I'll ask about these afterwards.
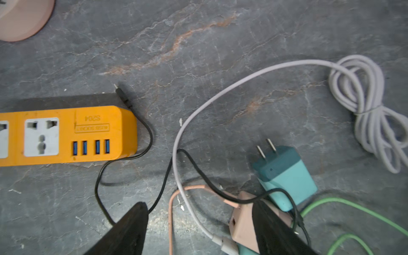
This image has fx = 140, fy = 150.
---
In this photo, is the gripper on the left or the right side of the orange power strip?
right
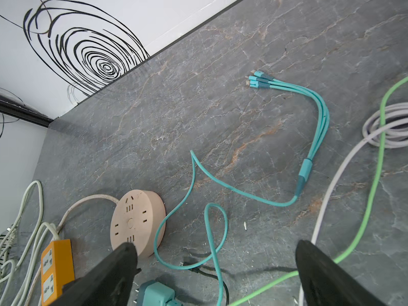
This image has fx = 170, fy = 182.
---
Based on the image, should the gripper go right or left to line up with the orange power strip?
left
